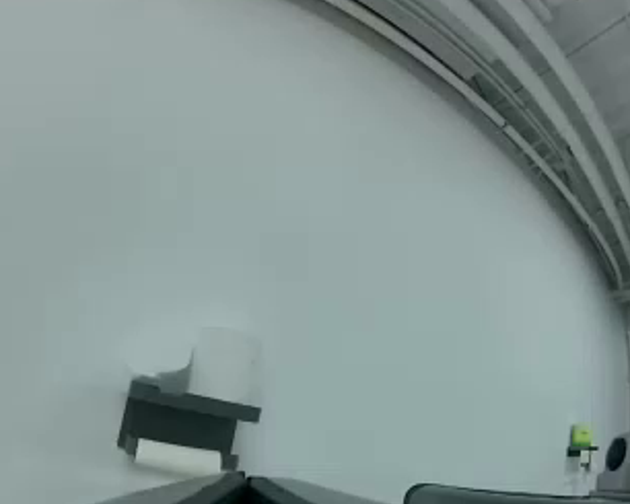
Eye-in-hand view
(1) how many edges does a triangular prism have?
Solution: Nine edges
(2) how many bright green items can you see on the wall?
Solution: There is one bright green item on the wall.
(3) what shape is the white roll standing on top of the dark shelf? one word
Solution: Cylinder
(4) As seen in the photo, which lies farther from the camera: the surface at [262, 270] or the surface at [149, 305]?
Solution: The surface at [262, 270]
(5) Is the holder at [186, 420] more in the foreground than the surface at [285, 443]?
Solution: Yes
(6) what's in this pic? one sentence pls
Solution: A tilted wide-angle view of a pale wall with a dark holder carrying white paper rolls, pipes or beams along the ceiling at upper right, and a small green item on the wall at lower right.
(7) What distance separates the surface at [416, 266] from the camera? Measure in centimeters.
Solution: ~78.9 cm
